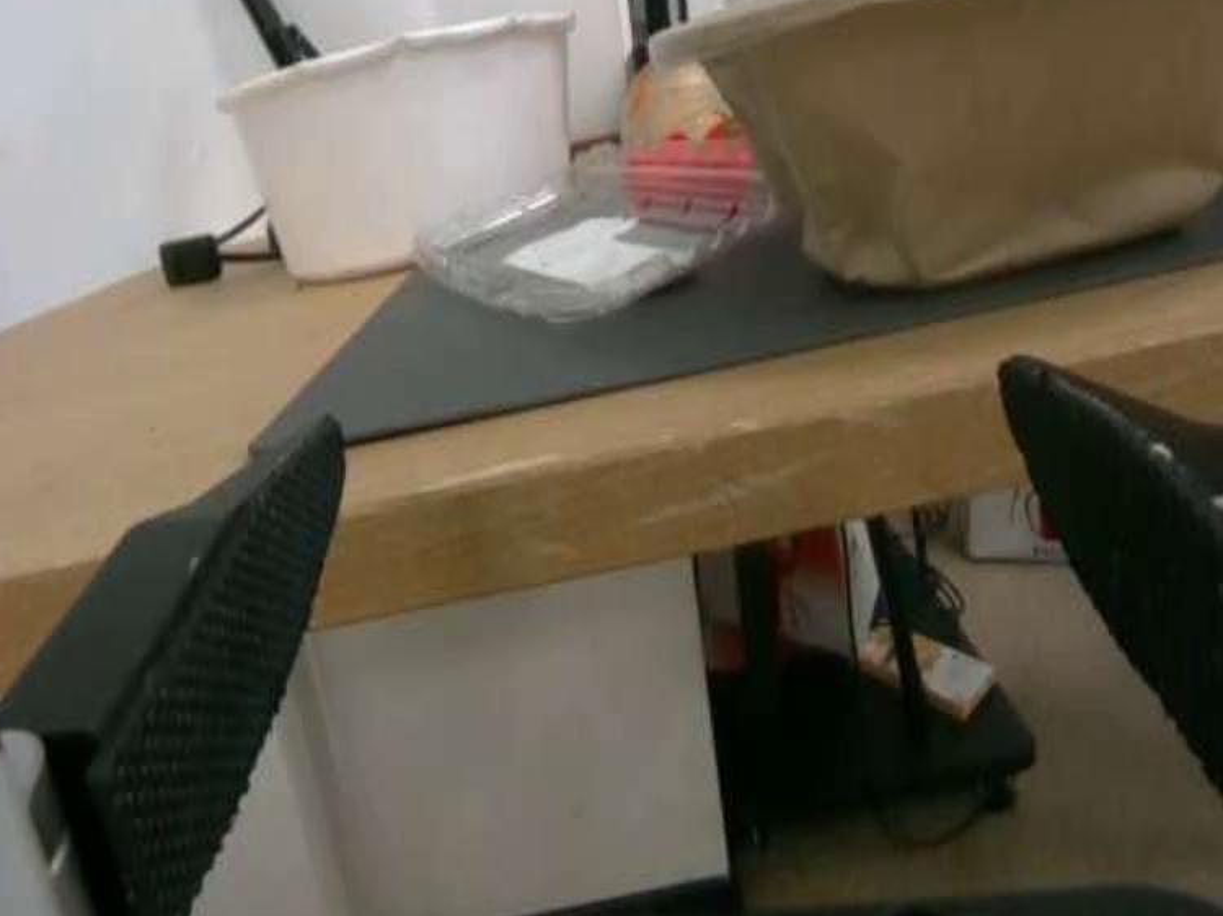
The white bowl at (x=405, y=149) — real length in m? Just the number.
0.189
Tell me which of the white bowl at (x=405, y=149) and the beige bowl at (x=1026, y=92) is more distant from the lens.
white bowl
